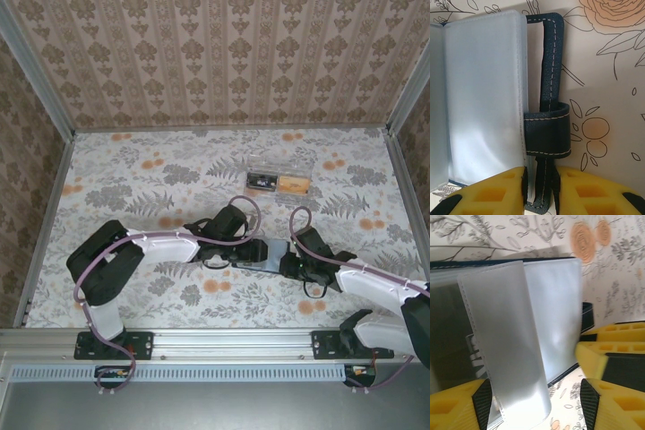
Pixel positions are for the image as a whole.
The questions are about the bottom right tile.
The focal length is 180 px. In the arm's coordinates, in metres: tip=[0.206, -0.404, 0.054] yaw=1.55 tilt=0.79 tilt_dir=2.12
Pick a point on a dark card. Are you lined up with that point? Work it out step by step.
Dark card: at (437, 336)
Spot straight below the gripper: (519, 378)
Offset right in the image ≈ -0.041 m
Offset up in the image ≈ 0.028 m
Image right, in the arm's axes = (cos(yaw), sin(yaw)) = (cos(1.55), sin(1.55)) = (0.021, 1.000)
Image up, in the arm's axes = (-sin(yaw), cos(yaw)) = (-1.000, 0.021)
Move = offset right * image right + offset up * image up = -0.041 * (0.021, 1.000) + 0.028 * (-1.000, 0.021) = (-0.029, -0.040) m
Goal = tip + move = (0.206, -0.404) + (-0.029, -0.040) = (0.177, -0.444) m
Length of the move = sqrt((-0.029)^2 + (-0.040)^2) = 0.049 m
Lined up (within 0.02 m)? 0.049 >= 0.02, so no
